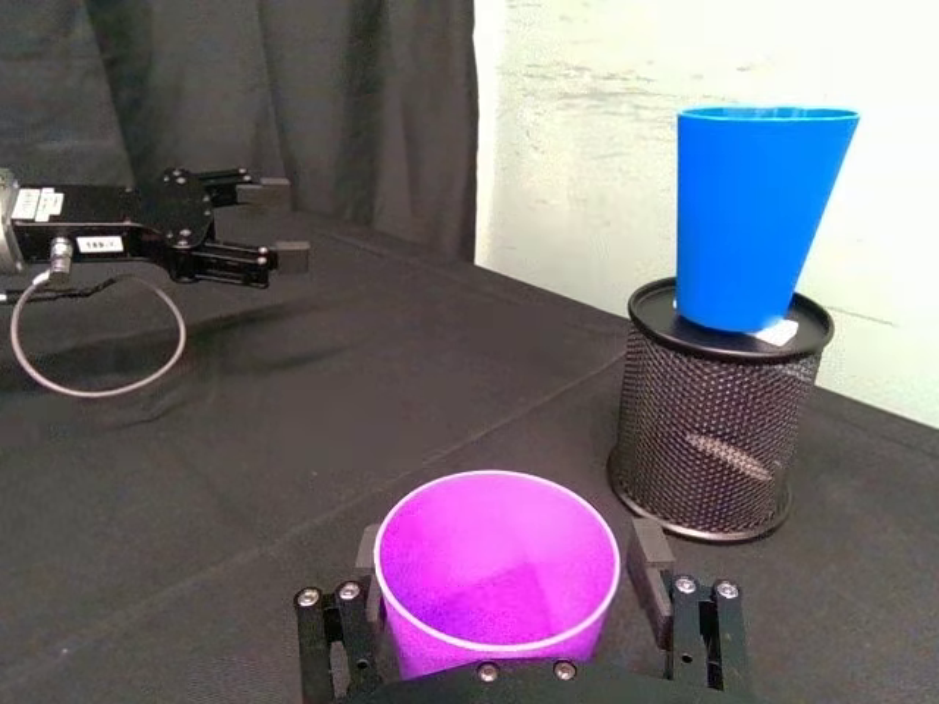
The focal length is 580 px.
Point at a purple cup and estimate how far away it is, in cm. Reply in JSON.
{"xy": [495, 565], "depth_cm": 16.7}
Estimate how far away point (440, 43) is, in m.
0.84
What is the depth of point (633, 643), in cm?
21.6
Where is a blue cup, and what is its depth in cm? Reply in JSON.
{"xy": [760, 222], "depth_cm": 20.7}
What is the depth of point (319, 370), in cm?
41.1
